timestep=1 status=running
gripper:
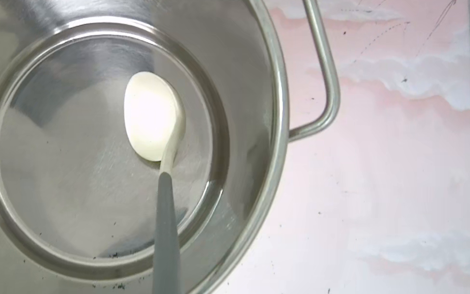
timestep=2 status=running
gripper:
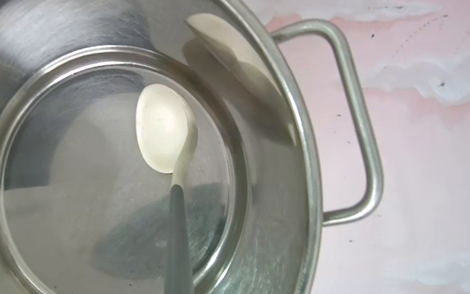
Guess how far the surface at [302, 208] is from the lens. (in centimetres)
approximately 18.0 cm
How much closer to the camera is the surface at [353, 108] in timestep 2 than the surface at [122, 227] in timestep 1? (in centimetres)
14.9 cm
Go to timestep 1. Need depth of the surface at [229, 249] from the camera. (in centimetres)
approximately 18.3 cm
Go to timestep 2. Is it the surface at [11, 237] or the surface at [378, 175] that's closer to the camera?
the surface at [378, 175]
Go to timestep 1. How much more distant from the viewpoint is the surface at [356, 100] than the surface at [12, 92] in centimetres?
approximately 9.8 cm
